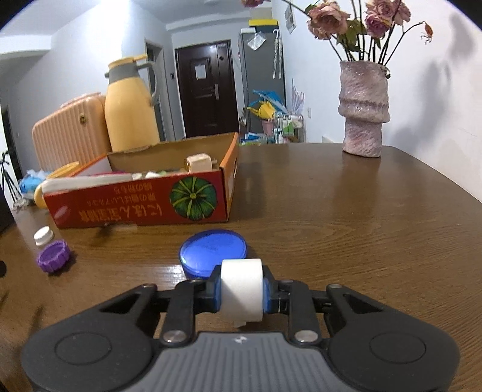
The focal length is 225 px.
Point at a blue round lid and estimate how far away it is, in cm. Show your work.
Location: (212, 250)
Opposite edges: (181, 266), (241, 235)
Size in pixels = √((241 - 181)² + (266 - 235)²) = 68 px
Physical size ≈ 6.8 cm
Distance = focal length × physical size / size in pixels = 225 × 6.8 / 68 = 22.5 cm
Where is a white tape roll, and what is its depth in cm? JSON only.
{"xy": [241, 287], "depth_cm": 10.9}
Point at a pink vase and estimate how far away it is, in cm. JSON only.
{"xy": [363, 111], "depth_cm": 41.7}
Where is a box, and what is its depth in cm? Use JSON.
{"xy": [145, 207], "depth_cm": 27.3}
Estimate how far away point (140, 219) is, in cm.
28.4
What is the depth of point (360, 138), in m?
0.468
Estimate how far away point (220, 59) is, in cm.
370.0
